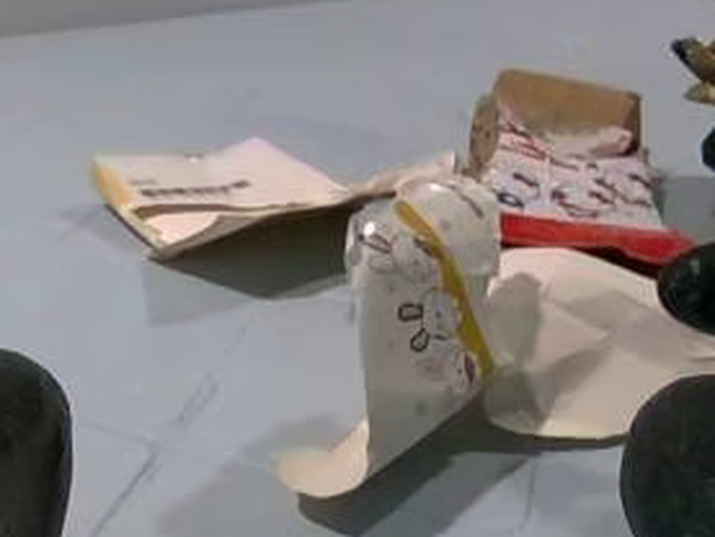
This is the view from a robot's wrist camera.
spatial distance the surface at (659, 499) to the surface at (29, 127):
61 cm
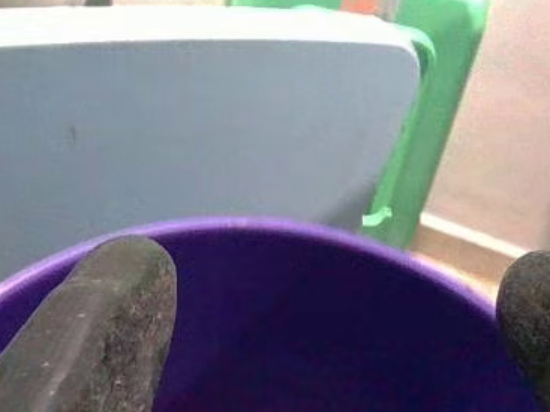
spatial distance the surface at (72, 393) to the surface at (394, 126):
39 cm
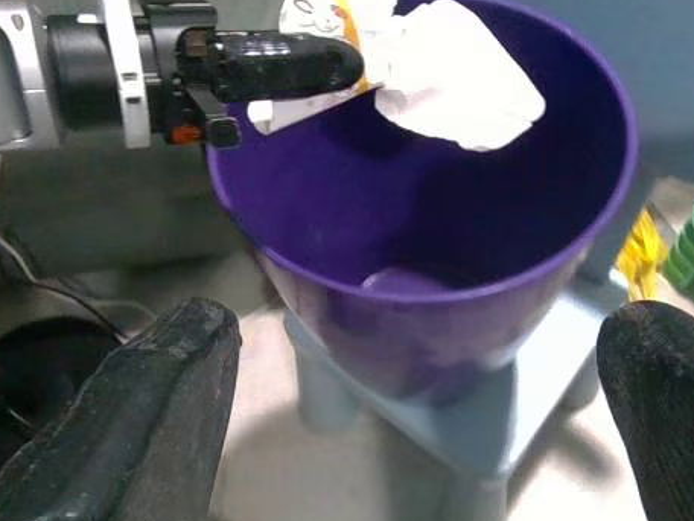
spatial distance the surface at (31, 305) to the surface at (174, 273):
23 cm
